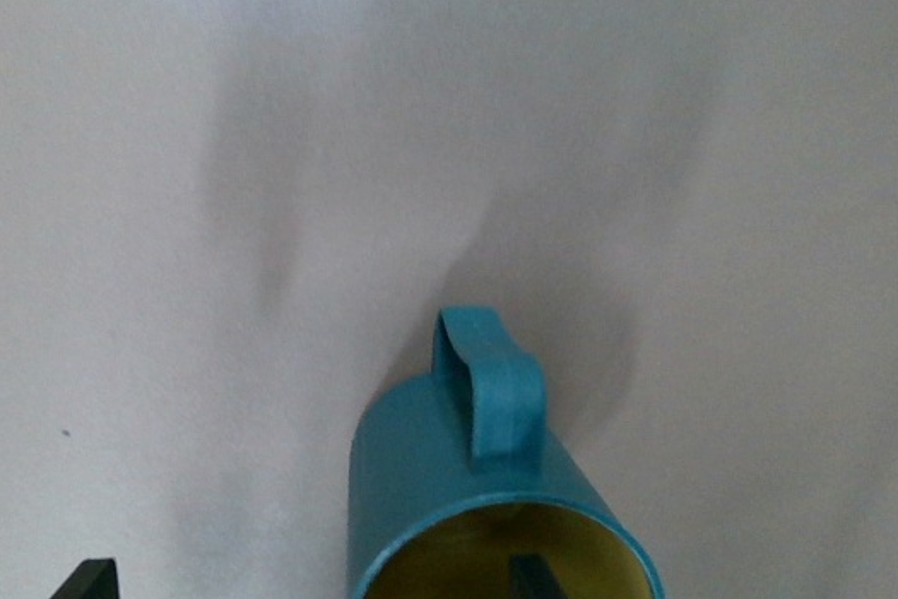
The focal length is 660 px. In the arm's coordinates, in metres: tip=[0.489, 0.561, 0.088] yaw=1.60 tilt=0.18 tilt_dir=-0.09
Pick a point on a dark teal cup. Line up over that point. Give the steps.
Dark teal cup: pixel (464, 483)
Where the gripper would land: (333, 418)
Error right in the image ≈ 0.037 m
Error up in the image ≈ 0.019 m (measured parallel to the ground, though from here the point appears below the landing spot)
Image right, in the arm's axes = (cos(yaw), sin(yaw)) = (cos(1.60), sin(1.60)) = (-0.029, 1.000)
Image up, in the arm's axes = (-sin(yaw), cos(yaw)) = (-1.000, -0.029)
Move = error right × image right + error up × image up = 0.037 × (-0.029, 1.000) + 0.019 × (-1.000, -0.029) = (-0.020, 0.036) m
Target = tip + move = (0.489, 0.561) + (-0.020, 0.036) = (0.469, 0.597) m
Length of the move = √((-0.020)² + 0.036²) = 0.041 m
Already lined up (within 0.02 m)? 0.041 ≥ 0.02, so no
